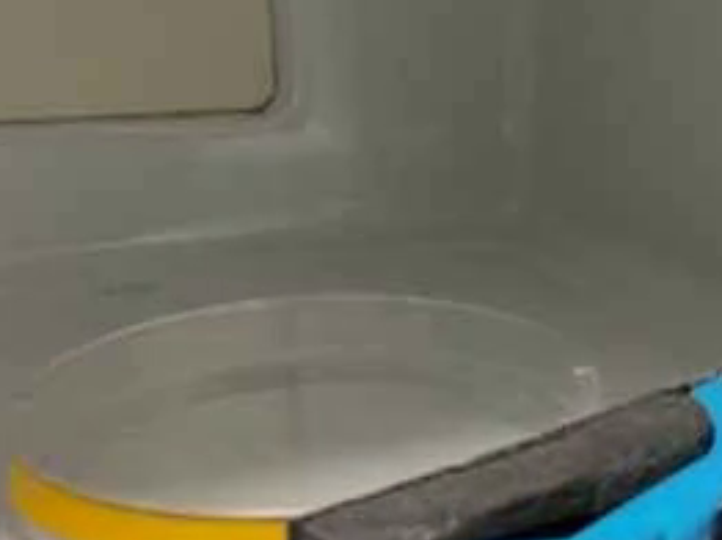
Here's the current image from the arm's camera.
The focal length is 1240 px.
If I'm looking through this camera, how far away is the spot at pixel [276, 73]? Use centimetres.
38.9 centimetres.
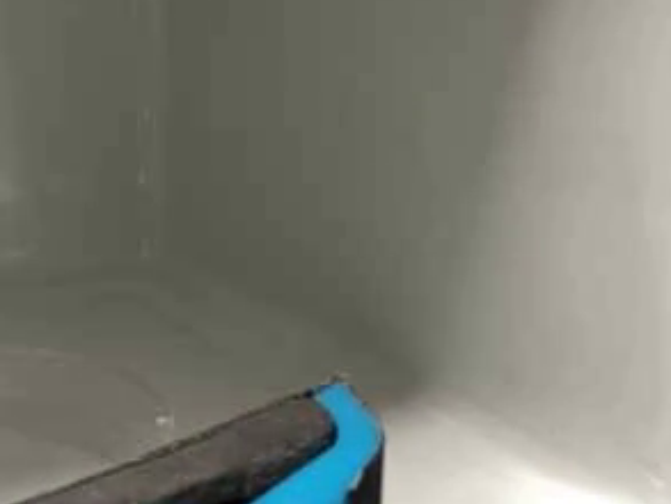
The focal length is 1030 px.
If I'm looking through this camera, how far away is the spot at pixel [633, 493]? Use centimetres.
20.4 centimetres.
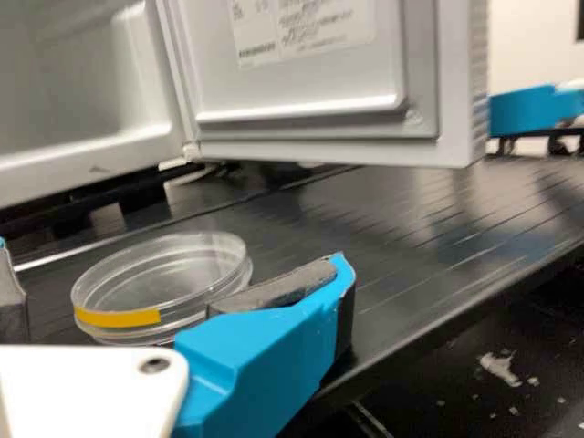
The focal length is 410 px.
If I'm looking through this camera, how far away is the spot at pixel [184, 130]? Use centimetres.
48.2 centimetres.
